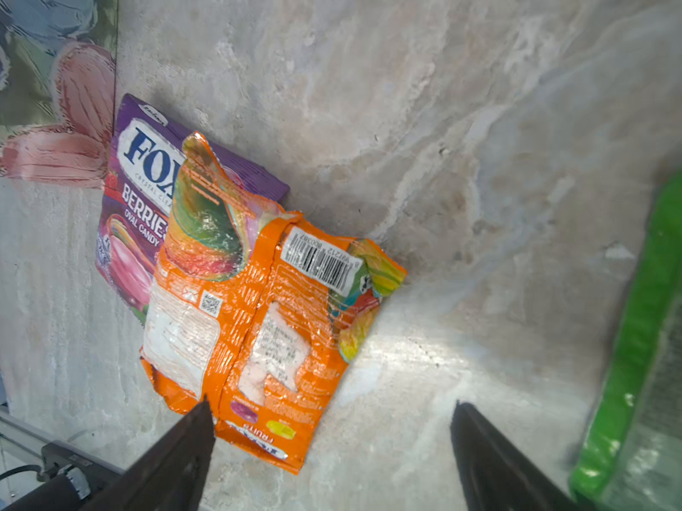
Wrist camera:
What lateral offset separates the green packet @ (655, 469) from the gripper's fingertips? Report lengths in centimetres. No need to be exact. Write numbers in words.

twelve centimetres right

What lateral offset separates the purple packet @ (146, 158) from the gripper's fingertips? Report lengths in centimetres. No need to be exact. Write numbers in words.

twelve centimetres left

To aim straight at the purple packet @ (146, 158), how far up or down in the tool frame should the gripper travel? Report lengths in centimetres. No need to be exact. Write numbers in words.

six centimetres up

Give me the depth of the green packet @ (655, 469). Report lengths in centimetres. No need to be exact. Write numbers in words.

ten centimetres

